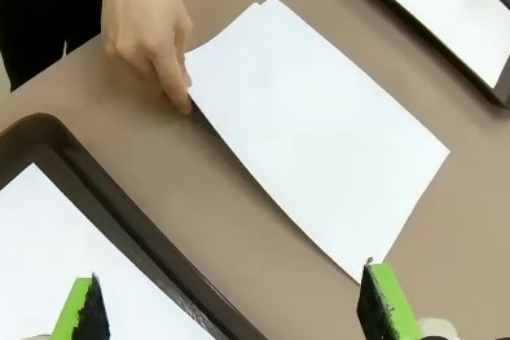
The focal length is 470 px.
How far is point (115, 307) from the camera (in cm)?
38.6
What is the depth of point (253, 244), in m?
0.43
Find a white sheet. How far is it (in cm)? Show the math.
Pixel: (342, 157)
Opposite edges: (218, 33), (406, 221)
Size in pixels = √((406 − 218)² + (221 − 33)²) = 266 px
Actual size ≈ 29.9 cm
Depth = focal length × actual size ÷ size in pixels = 470 × 29.9 ÷ 266 = 52.8 cm
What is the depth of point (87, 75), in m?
0.48
